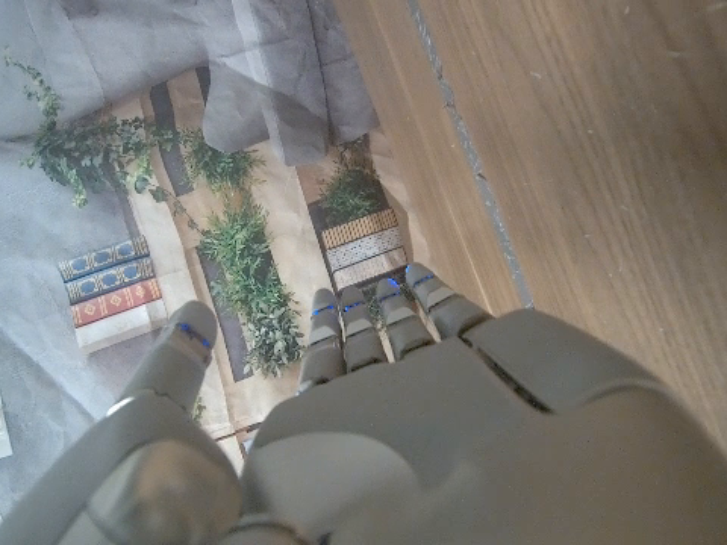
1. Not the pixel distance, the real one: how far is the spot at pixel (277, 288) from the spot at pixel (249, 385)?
about 14.2 centimetres
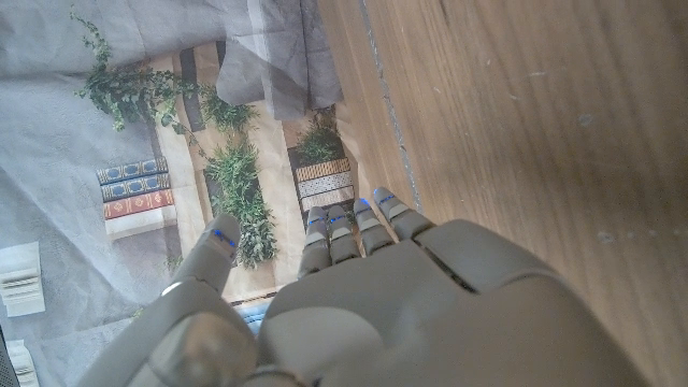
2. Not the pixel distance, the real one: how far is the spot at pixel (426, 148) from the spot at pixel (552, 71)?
about 12.7 centimetres
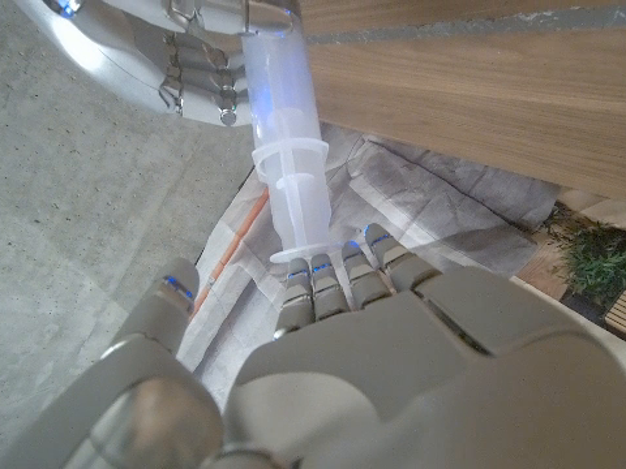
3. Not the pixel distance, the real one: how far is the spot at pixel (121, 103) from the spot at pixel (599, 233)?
about 94.5 centimetres
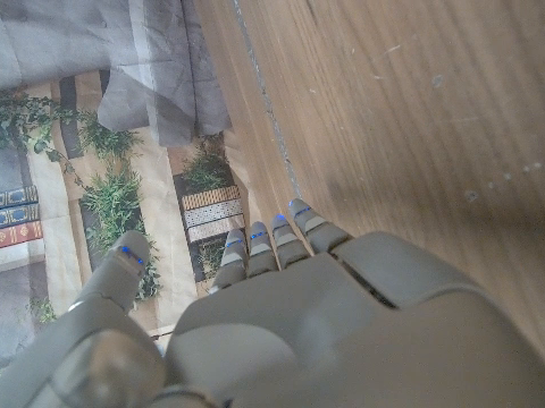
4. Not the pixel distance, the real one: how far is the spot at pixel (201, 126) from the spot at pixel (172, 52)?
about 17.1 centimetres
